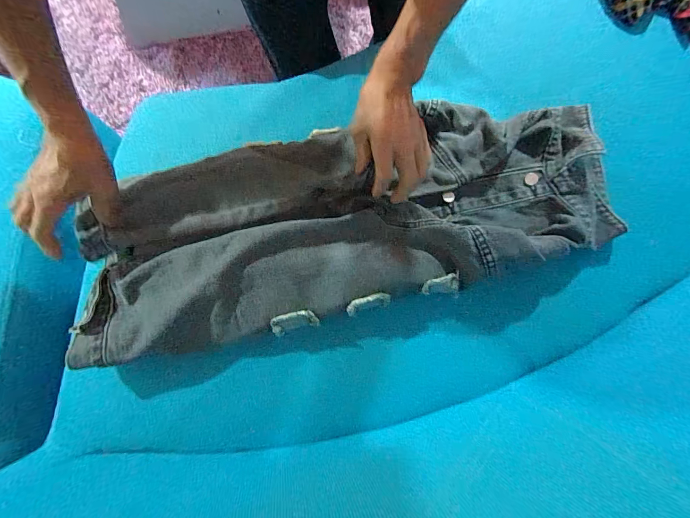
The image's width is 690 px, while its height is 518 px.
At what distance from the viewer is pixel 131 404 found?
1.409 ft

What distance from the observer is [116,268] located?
15.35 inches

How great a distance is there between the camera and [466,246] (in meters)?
0.374

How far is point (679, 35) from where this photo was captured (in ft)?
1.617

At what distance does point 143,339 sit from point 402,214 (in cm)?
34.7

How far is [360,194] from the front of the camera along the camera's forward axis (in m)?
0.401

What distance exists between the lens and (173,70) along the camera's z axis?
3.292ft

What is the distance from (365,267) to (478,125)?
0.250m

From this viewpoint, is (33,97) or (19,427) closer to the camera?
(33,97)

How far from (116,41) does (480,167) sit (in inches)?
49.53

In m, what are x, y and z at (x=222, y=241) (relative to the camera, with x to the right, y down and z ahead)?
(-0.145, -0.020, 0.370)

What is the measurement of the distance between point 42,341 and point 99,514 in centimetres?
28.2

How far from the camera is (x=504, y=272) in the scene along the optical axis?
38.4cm

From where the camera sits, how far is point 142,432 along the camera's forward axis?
1.401ft

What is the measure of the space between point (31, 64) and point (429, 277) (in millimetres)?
458

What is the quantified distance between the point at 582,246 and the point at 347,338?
325 millimetres

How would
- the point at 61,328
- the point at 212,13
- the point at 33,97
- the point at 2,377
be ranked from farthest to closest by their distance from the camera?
1. the point at 212,13
2. the point at 61,328
3. the point at 2,377
4. the point at 33,97

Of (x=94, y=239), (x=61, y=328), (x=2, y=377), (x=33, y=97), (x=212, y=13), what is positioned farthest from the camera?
(x=212, y=13)

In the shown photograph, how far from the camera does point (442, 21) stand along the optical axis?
0.304 meters

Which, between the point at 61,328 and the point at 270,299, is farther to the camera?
the point at 61,328

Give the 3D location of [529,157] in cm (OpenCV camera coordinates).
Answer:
(26.0, -14.4, 44.0)

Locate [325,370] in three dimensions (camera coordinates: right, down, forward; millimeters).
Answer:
(-26, 150, 420)
